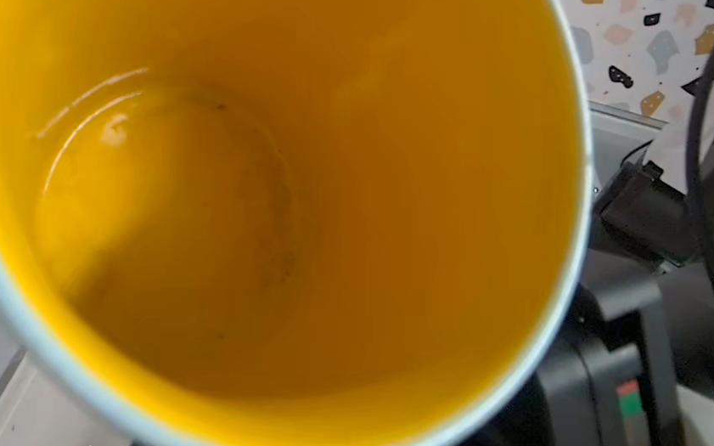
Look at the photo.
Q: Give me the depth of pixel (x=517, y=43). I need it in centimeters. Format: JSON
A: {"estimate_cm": 8.5}
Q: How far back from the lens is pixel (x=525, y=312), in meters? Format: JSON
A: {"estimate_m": 0.075}
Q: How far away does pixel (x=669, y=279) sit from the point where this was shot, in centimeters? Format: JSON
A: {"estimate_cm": 15.6}
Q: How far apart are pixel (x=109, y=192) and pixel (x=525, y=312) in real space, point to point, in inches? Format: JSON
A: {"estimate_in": 3.6}
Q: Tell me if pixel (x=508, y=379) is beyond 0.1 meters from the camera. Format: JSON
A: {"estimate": false}
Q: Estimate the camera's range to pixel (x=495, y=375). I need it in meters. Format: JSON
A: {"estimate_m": 0.069}
